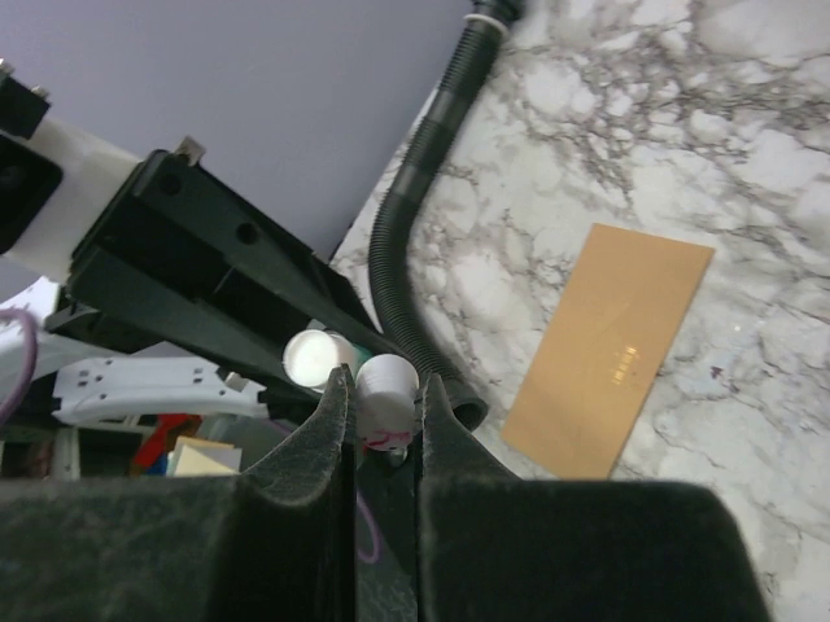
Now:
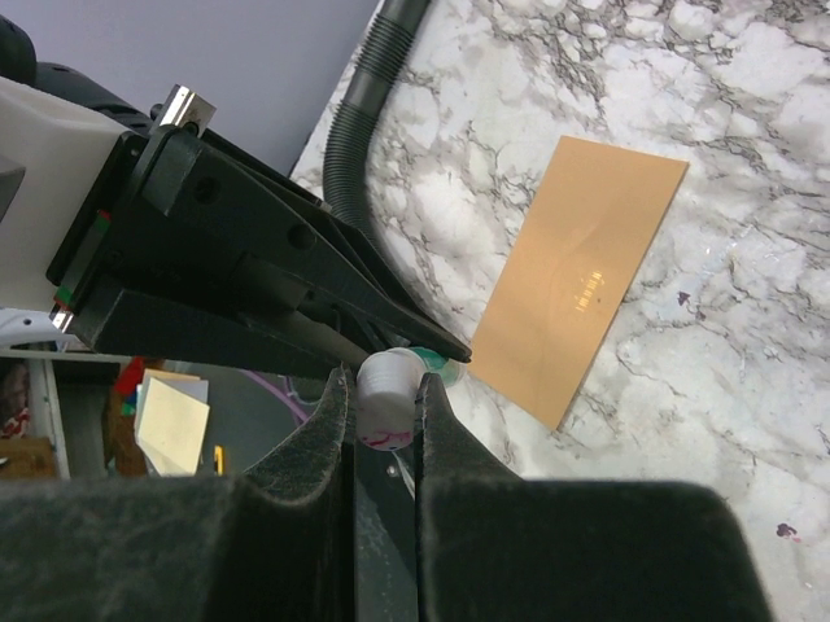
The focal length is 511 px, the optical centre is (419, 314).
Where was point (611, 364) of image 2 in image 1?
[648, 436]
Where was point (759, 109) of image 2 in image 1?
[776, 202]
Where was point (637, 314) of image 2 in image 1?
[672, 387]
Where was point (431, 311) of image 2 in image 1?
[468, 383]
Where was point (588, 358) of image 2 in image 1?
[625, 429]
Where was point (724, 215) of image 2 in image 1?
[750, 296]
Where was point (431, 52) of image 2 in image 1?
[470, 149]
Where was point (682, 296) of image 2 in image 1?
[715, 370]
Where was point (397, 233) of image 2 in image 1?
[437, 310]
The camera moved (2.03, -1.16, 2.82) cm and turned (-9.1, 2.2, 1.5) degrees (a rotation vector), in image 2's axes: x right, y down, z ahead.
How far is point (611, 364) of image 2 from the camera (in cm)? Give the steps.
In image 1: (648, 436)
Lens distortion: small
Without the rotation = (648, 436) rotated by (9.1, -2.2, -1.5) degrees = (622, 346)
Parallax in y = 346 − 364 = -18 px
Pixels from centre = 346 − 314 = 32 px
Depth = (focal length × move down − pixels from centre × move ahead) ÷ parallax = (511 × (-1.16) − 32 × 2.82) ÷ (-18) = (-592.76 − 90.24) ÷ (-18) = -683 ÷ (-18) = 37.9 cm
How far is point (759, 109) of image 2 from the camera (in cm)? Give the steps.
In image 1: (776, 202)
Lens distortion: small
Without the rotation = (776, 202) rotated by (9.1, -2.2, -1.5) degrees = (760, 108)
Parallax in x = 760 − 759 = 1 px, too small to triangulate
Estimated depth ≈ 33.0 cm
